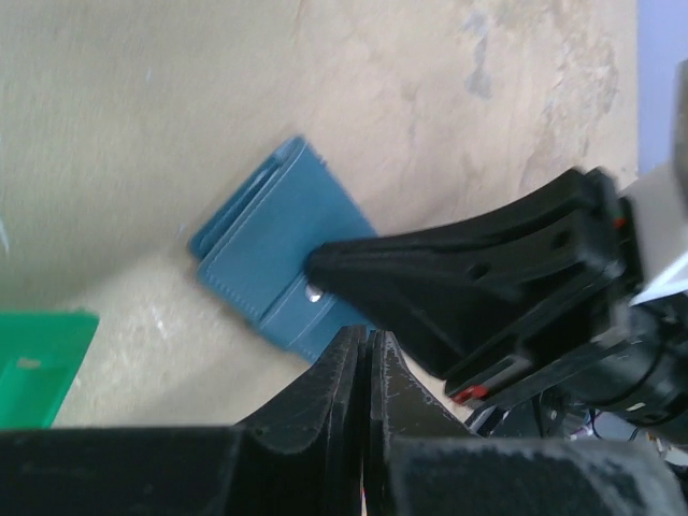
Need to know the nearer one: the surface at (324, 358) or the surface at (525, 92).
The surface at (324, 358).
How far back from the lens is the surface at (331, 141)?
Approx. 24.3 centimeters.
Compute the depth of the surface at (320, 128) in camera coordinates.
Approx. 23.7 centimeters.
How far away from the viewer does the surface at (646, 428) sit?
Approx. 18.6 centimeters.
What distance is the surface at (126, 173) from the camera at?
Approx. 18.2 centimeters.
